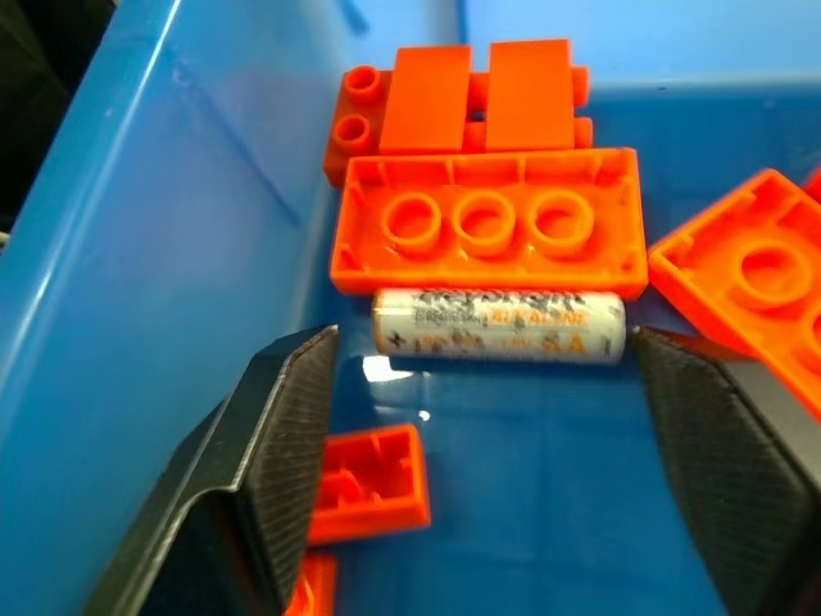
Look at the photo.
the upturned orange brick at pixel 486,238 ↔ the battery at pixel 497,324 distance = 2.0 cm
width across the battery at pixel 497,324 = 1.4 cm
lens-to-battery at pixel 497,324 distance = 10.4 cm
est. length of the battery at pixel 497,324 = 5.2 cm
